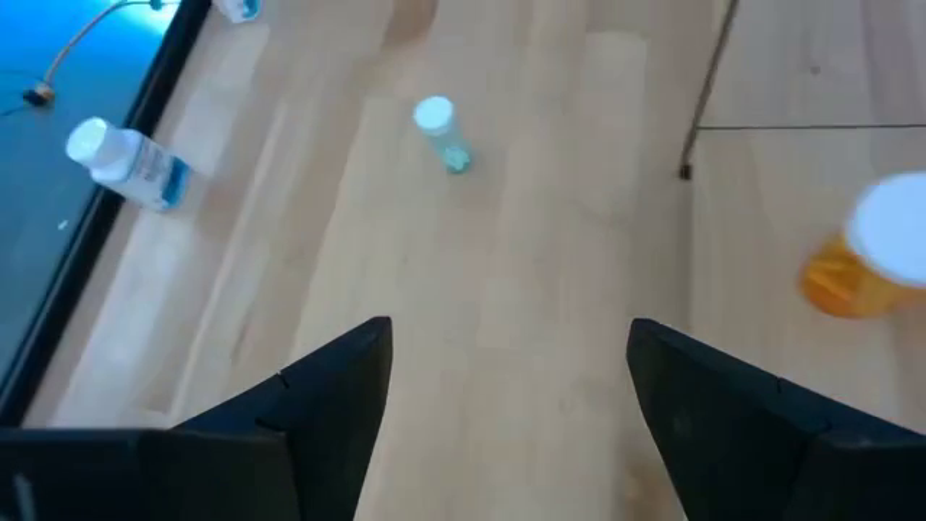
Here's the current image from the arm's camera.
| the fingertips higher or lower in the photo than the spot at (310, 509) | higher |
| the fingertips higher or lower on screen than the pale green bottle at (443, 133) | lower |
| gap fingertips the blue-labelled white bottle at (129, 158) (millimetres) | 420 |
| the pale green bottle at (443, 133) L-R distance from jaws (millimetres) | left 27 |
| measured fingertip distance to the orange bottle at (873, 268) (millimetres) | 157 |
